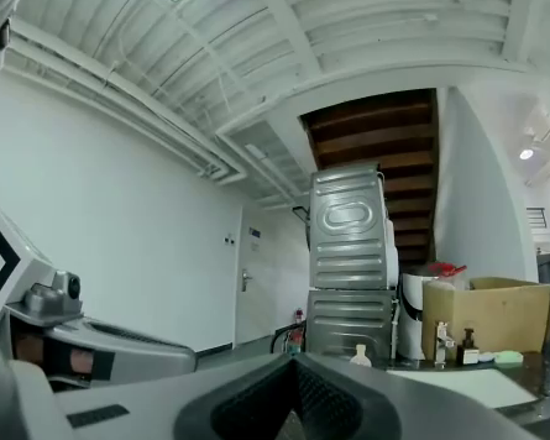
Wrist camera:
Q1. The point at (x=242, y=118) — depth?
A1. approximately 5.3 ft

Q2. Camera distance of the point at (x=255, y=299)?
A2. approximately 9.0 ft

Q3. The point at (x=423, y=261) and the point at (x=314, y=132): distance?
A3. approximately 7.0 ft

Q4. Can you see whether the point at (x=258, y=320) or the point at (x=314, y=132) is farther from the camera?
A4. the point at (x=258, y=320)

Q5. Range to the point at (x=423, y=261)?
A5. approximately 6.7 ft

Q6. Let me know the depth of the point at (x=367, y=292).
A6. approximately 2.9 ft

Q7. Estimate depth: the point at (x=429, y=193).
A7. approximately 5.6 ft

